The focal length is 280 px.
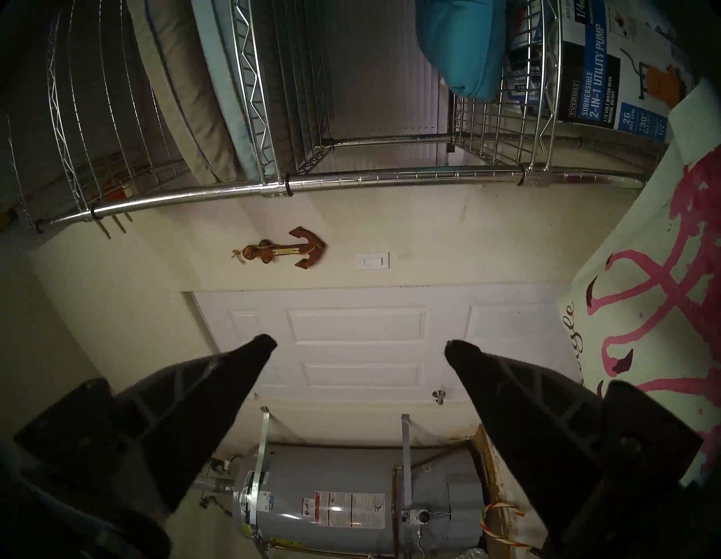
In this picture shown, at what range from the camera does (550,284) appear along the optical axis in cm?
103.2

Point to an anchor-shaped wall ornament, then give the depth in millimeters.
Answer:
(284, 249), 974 millimeters

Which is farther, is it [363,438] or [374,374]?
[363,438]

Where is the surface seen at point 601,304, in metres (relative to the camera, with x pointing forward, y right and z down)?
(0.262, 0.264, 0.029)

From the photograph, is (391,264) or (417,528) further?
(417,528)

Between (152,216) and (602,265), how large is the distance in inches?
50.77

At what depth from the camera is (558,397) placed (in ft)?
0.22

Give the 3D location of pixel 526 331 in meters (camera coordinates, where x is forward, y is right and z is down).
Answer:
(1.183, 0.762, 0.242)

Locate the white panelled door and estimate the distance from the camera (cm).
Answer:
[358, 332], 125.2 cm

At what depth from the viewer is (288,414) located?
1.63 m

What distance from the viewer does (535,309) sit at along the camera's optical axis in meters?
1.11

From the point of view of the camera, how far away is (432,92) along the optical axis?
2.359 ft

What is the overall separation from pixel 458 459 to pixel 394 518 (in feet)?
1.62

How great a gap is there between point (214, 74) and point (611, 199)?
118.8 cm

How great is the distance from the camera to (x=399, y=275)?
103.0 centimetres

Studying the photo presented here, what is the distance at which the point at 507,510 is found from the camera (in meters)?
1.09

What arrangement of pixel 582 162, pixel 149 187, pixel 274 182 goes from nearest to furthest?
pixel 274 182, pixel 582 162, pixel 149 187

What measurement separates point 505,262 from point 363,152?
63.8cm

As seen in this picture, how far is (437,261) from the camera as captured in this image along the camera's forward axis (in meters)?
0.99

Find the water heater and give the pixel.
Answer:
(350, 507)
